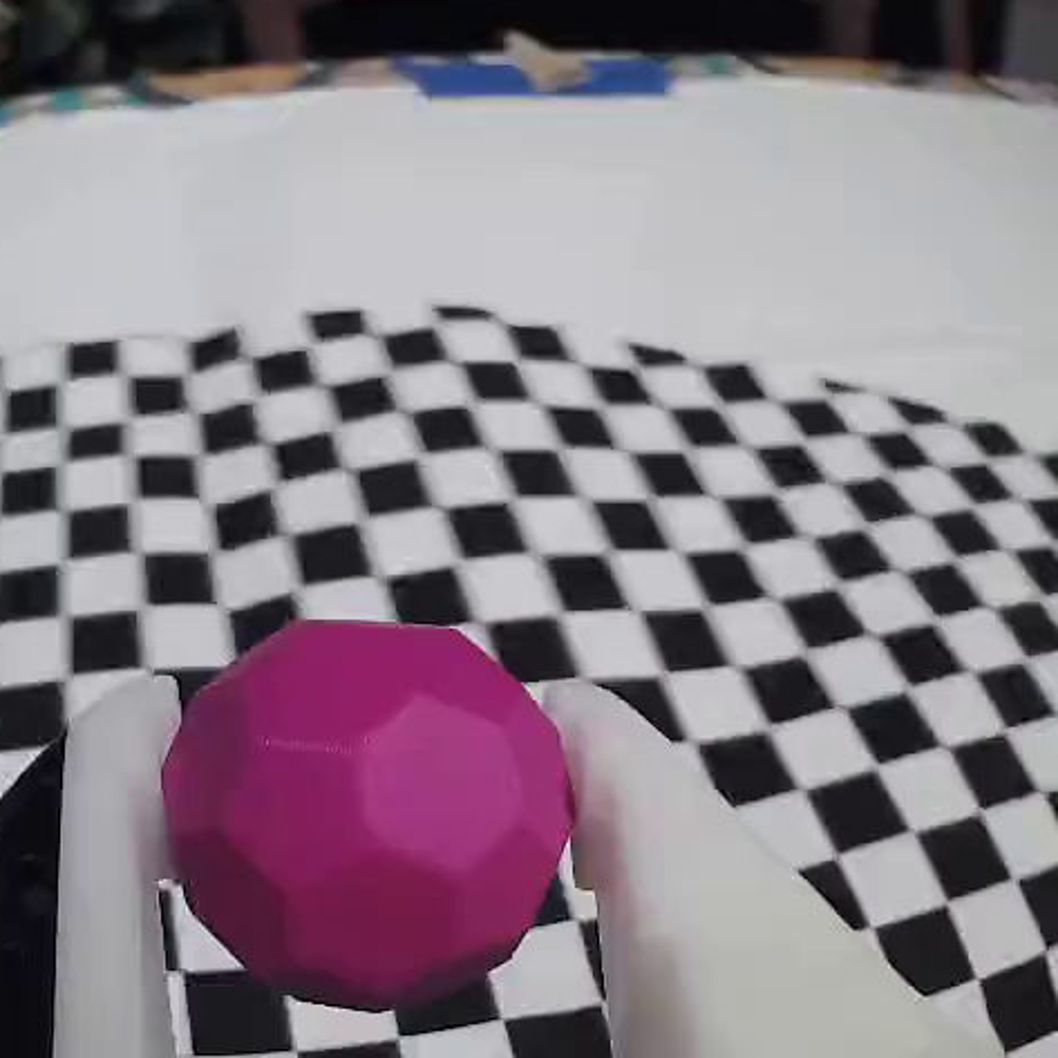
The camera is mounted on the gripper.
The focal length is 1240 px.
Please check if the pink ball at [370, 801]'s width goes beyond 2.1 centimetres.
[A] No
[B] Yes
B
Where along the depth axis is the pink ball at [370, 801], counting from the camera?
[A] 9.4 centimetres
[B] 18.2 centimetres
A
